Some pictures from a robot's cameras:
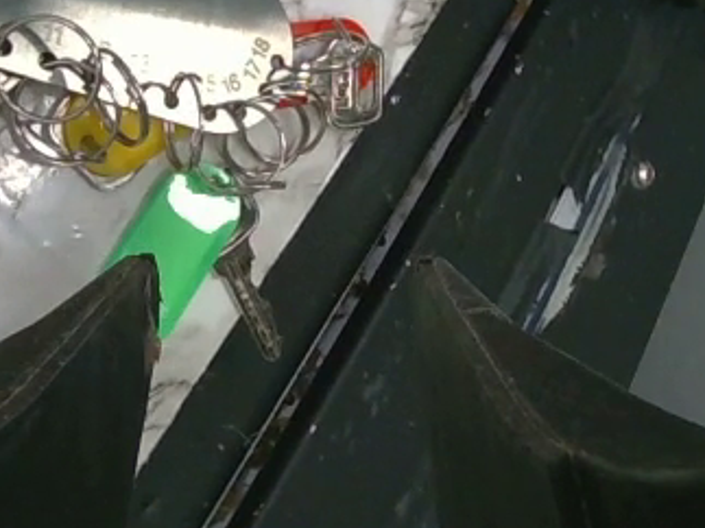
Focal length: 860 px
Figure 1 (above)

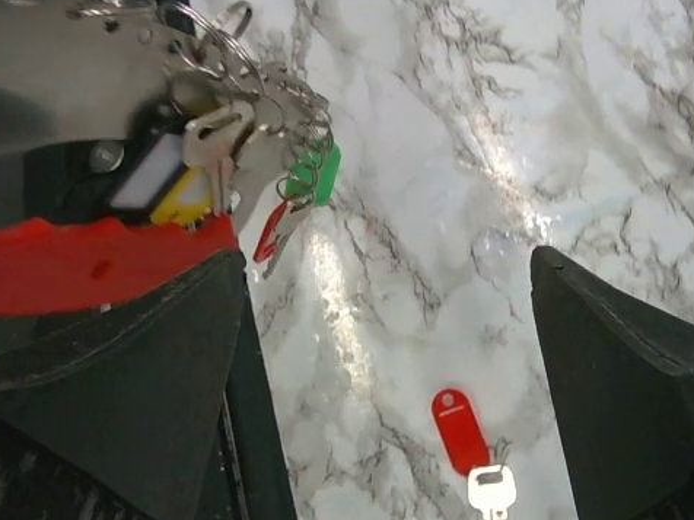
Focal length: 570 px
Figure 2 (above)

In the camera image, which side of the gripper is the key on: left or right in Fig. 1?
left
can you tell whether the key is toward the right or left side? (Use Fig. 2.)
right
